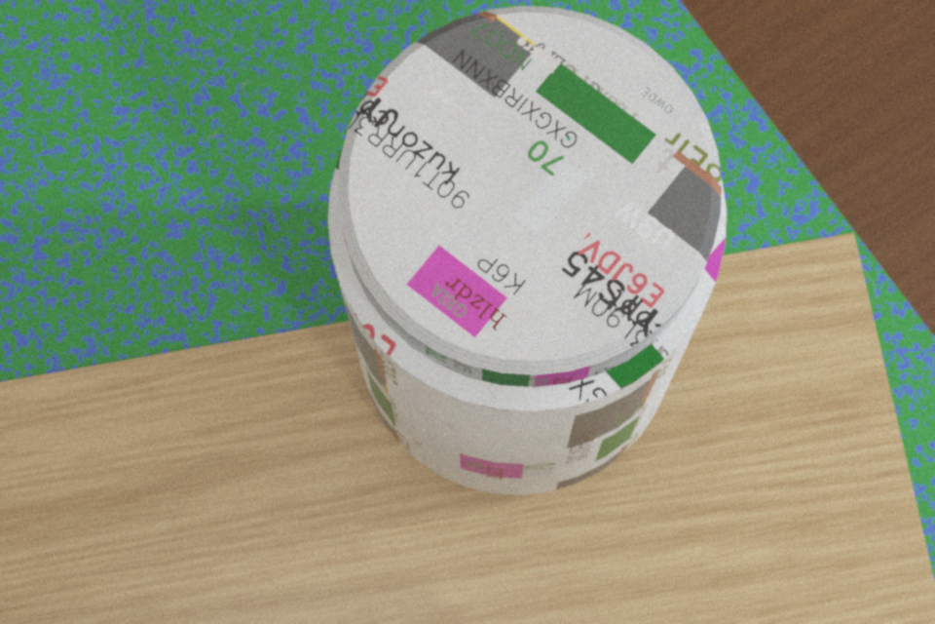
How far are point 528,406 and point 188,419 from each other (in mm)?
136

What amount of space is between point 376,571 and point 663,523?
0.222ft

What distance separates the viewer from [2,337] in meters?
0.482

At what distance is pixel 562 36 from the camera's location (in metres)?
0.360

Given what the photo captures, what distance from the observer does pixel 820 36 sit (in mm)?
1399

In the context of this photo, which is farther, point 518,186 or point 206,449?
point 206,449

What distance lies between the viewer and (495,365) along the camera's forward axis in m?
0.348

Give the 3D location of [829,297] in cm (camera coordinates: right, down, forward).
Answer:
(8.6, -0.3, 48.3)

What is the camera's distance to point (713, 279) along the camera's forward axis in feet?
1.214

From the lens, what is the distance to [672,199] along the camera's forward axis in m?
0.353

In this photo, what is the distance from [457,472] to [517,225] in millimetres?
112

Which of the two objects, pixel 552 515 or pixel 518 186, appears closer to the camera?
pixel 518 186

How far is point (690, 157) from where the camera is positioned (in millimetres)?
355

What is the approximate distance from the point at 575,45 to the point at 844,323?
0.489 feet

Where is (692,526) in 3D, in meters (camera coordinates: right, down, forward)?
(0.052, 0.050, 0.470)

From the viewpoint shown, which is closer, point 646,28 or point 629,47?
point 629,47

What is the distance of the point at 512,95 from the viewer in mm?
358
